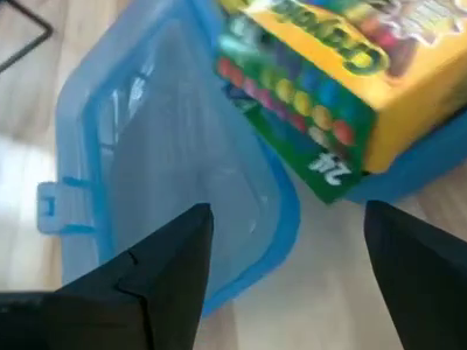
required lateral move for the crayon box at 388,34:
right
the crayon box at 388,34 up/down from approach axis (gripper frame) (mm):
51 up
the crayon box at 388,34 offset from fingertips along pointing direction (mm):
9
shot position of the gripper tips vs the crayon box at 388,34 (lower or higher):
lower
